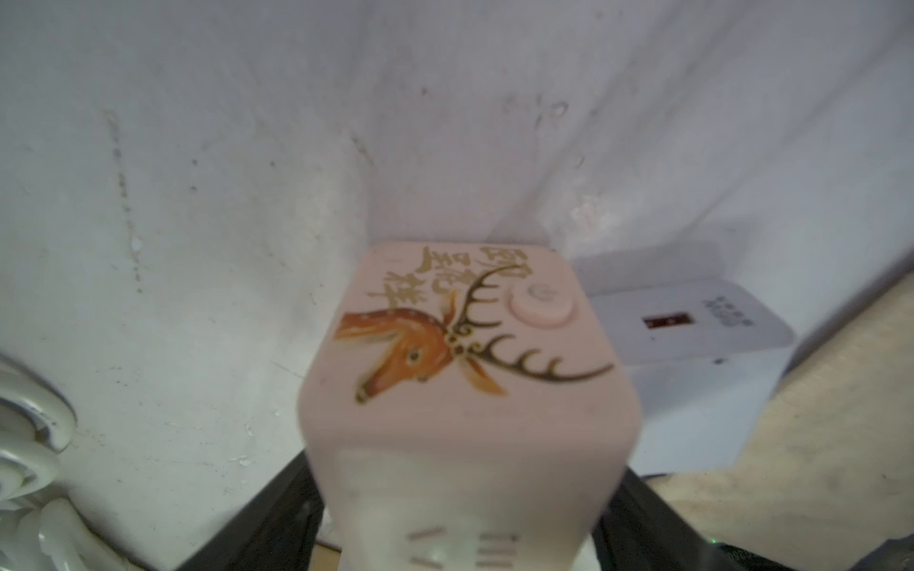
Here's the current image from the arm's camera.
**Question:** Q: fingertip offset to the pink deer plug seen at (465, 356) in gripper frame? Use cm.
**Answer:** 0.2 to the right, 5.0 up, 1.6 back

